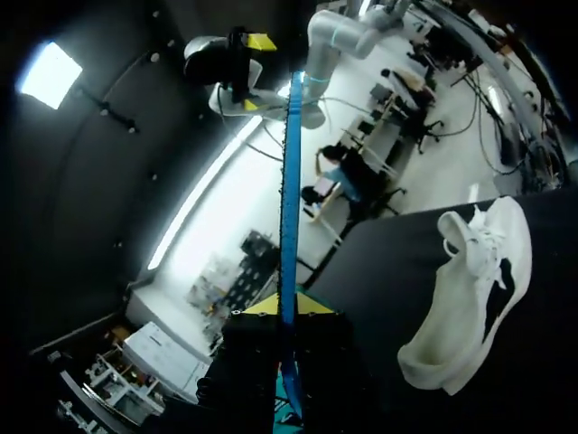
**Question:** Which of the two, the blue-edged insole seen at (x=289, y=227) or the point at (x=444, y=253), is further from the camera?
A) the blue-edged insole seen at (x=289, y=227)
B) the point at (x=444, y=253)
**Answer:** B)

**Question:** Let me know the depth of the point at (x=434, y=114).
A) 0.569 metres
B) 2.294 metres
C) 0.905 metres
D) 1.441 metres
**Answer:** B)

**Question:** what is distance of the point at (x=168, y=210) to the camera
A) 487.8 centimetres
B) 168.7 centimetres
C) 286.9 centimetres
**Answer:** C)

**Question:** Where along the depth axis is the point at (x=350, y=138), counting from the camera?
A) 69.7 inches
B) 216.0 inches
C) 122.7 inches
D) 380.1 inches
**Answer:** C)

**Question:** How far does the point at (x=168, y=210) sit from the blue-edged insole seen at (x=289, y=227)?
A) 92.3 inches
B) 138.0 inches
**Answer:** B)

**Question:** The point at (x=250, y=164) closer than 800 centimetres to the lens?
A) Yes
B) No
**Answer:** A)

